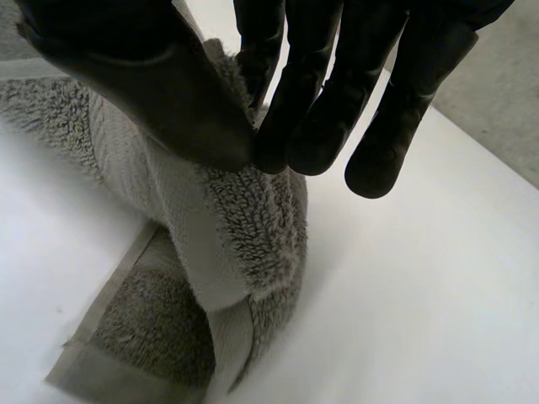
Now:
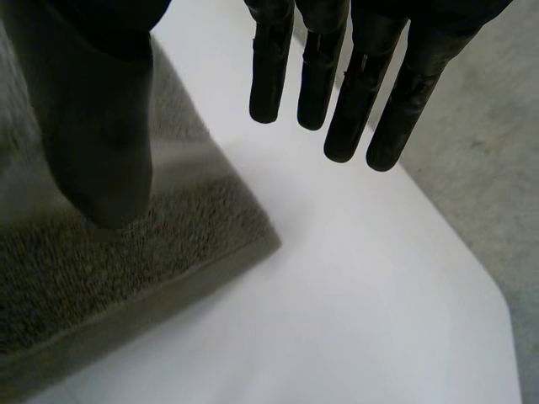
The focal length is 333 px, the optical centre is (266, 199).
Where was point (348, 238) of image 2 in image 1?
[413, 195]
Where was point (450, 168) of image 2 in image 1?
[518, 123]
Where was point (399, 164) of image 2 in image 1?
[461, 129]
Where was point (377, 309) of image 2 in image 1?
[450, 250]
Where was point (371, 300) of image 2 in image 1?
[443, 243]
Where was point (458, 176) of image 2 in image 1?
[528, 129]
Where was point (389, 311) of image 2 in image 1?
[462, 252]
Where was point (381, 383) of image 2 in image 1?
[459, 306]
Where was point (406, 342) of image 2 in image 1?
[483, 277]
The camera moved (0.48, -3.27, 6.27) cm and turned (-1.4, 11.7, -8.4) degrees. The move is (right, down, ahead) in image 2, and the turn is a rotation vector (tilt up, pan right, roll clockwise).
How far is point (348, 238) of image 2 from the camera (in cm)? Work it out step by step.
Match in image 1: (413, 195)
Lens distortion: small
Corrected for the turn = (413, 195) rotated by (1.4, -11.7, 8.4) degrees = (337, 203)
Disparity in y = 203 - 238 = -35 px
Pixels from centre = 203 - 199 = 4 px
Depth = (focal length · move down - pixels from centre · move ahead) / disparity = (333 · (-3.27) - 4 · 6.27) / (-35) = (-1088.91 - 25.08) / (-35) = -1113.99 / (-35) = 31.8 cm
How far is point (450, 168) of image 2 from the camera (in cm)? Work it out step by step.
Match in image 1: (518, 123)
Lens distortion: small
Corrected for the turn = (518, 123) rotated by (1.4, -11.7, 8.4) degrees = (433, 153)
Disparity in x = 433 - 450 = -17 px
Pixels from centre = 433 - 266 = 167 px
Depth = (focal length · move right - pixels from centre · move ahead) / disparity = (333 · 0.48 - 167 · 6.27) / (-17) = (159.84 - 1047.09) / (-17) = -887.25 / (-17) = 52.2 cm
